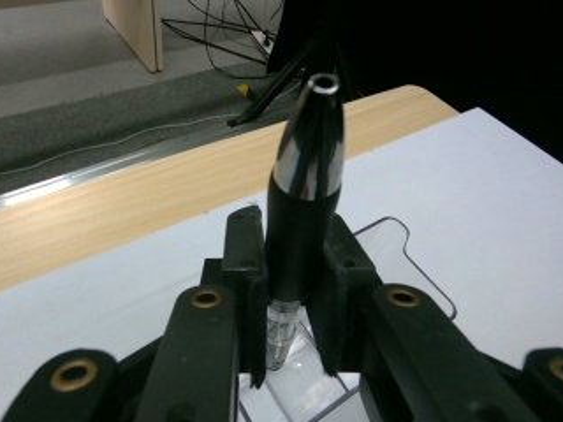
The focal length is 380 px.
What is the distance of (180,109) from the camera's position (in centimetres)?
150.5

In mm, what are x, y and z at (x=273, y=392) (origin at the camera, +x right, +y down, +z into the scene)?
(-5, 117, 244)

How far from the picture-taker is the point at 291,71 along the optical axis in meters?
1.417

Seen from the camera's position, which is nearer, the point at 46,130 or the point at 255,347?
the point at 255,347

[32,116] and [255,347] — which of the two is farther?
[32,116]

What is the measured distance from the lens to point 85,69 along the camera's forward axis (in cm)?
157.4

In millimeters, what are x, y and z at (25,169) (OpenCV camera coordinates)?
(-840, -136, 1176)

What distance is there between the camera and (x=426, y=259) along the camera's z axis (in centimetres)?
34.1

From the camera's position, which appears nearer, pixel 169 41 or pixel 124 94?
pixel 124 94

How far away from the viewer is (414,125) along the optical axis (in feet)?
1.670

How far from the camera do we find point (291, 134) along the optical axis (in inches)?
2.68

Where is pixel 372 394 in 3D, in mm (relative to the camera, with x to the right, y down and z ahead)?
(17, 35, 73)

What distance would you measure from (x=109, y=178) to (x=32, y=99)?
1.368 metres

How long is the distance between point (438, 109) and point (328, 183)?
53.2cm

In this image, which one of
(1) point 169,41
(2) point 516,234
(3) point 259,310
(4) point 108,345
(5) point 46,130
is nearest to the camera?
(3) point 259,310

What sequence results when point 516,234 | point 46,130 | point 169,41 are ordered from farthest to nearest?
point 169,41 > point 46,130 > point 516,234

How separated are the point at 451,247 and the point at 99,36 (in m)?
1.960

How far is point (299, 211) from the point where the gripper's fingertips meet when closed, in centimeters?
3.8

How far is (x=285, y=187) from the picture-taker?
0.240 feet

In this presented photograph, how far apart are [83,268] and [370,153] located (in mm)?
304

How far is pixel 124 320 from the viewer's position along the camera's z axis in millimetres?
255

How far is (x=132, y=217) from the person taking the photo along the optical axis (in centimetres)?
33.6

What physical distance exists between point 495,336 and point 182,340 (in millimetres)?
312

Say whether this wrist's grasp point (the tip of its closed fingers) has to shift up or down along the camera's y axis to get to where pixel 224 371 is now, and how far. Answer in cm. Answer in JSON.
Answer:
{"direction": "down", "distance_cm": 1.6}

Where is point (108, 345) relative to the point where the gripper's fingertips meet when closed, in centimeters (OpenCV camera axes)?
(-11.5, 8.3, 12.9)

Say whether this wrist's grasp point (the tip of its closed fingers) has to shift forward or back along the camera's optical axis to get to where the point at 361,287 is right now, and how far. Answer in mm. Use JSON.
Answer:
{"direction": "back", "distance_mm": 33}

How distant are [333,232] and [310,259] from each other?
0.013m
